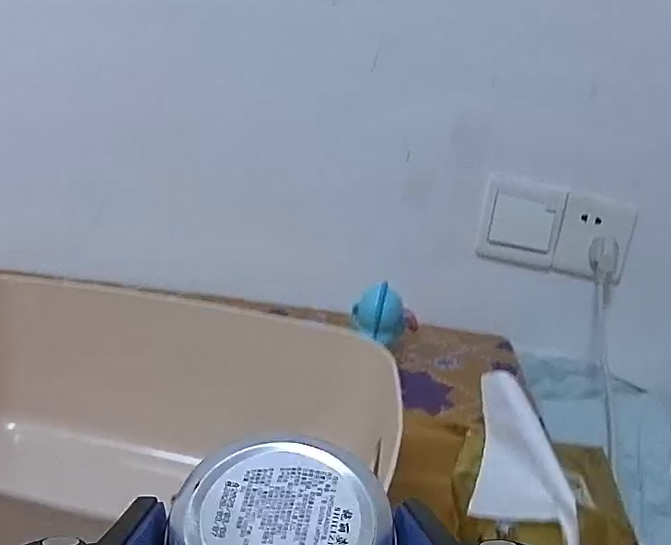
Q: Looking at this photo, what's the depth of the round silver tin at (282, 543)?
A: Close to 12.1 centimetres.
Q: If you stretched a string from point (512, 306) straight to the round silver tin at (282, 543), how long would it be?
A: The distance is about 65.7 centimetres.
Q: What's the straight distance from point (540, 293) over to point (485, 175)?
A: Around 14.7 centimetres.
Q: Who's farther from the camera here, point (5, 393) or point (405, 95)?
A: Farther: point (405, 95)
Q: point (527, 514) vs point (540, 293), which is further away
A: Point (540, 293), it's more distant.
